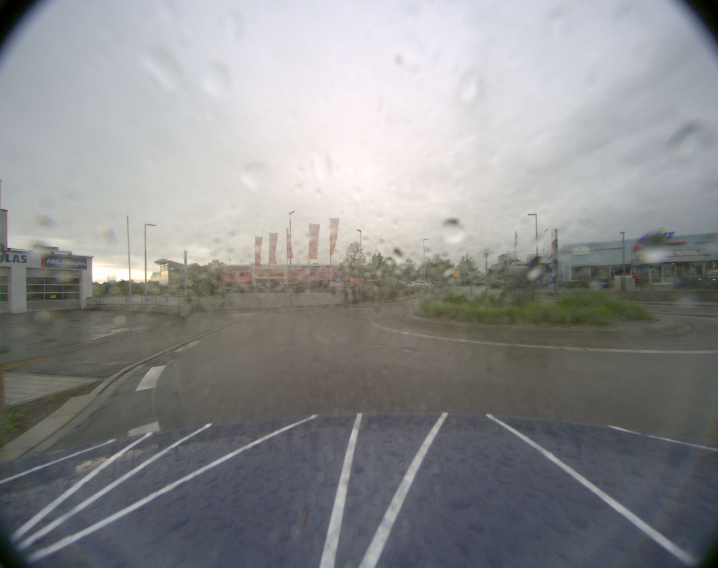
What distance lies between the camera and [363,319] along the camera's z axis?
13.7m

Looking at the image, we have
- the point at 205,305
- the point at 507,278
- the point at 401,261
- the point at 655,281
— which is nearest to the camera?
the point at 507,278

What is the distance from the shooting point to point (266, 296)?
35.6 meters

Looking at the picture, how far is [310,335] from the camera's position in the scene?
30.7 feet

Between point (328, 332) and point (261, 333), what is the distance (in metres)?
2.72

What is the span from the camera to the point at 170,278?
197 ft

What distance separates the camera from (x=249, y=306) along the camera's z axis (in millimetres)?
37761

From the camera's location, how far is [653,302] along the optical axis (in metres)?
16.5

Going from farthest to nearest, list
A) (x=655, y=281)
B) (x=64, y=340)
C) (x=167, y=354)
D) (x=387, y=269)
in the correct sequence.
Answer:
(x=387, y=269)
(x=655, y=281)
(x=64, y=340)
(x=167, y=354)

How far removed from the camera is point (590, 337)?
681 cm

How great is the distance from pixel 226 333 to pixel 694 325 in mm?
17029

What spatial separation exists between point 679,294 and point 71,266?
4715 cm

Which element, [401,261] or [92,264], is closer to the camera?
[92,264]

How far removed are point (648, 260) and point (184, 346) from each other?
4410 centimetres

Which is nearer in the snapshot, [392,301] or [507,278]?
[507,278]

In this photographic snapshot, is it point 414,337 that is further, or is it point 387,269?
point 387,269

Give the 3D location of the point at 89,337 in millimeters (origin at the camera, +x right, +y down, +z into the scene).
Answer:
(-10492, 1952, 9762)

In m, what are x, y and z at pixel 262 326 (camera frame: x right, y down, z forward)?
(-4.75, 1.93, 12.27)

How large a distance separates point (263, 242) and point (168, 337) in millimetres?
30457

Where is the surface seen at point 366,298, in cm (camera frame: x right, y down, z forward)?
(74, 134, 2859)

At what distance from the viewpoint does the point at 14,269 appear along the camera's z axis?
18.9 meters

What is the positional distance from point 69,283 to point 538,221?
45488 millimetres

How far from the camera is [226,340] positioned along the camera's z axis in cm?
890
